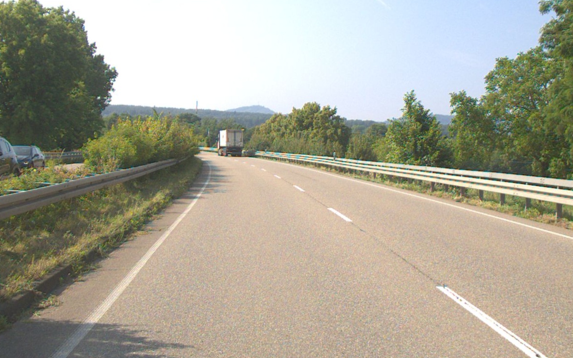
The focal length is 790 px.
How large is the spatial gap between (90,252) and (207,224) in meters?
5.70

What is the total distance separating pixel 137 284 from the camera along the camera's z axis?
9.08m

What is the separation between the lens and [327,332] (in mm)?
6747

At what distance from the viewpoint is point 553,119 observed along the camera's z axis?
114 feet

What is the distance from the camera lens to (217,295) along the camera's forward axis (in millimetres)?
8353

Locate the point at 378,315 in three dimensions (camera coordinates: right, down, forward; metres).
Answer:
(0.87, 1.23, 7.51)

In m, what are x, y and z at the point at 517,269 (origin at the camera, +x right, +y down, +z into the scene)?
(2.97, 1.11, 10.24)

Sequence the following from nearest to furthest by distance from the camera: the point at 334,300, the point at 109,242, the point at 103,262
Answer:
1. the point at 334,300
2. the point at 103,262
3. the point at 109,242

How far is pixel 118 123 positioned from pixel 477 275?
20.6 meters

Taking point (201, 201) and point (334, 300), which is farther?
point (201, 201)

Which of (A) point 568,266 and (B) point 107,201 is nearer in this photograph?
(A) point 568,266

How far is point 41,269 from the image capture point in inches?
336

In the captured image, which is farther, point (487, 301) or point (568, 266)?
point (568, 266)

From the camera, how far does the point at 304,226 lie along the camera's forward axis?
15.5 meters

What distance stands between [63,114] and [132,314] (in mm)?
73647

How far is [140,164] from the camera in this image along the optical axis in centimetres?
2467

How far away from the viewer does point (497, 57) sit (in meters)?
56.7

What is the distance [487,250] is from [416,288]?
145 inches

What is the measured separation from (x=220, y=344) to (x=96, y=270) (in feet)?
13.3

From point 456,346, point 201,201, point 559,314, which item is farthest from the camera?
point 201,201

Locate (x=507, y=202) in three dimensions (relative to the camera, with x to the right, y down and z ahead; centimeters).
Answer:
(627, 64, 2252)

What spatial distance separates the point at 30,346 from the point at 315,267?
470 centimetres

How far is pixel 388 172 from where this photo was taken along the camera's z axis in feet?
124
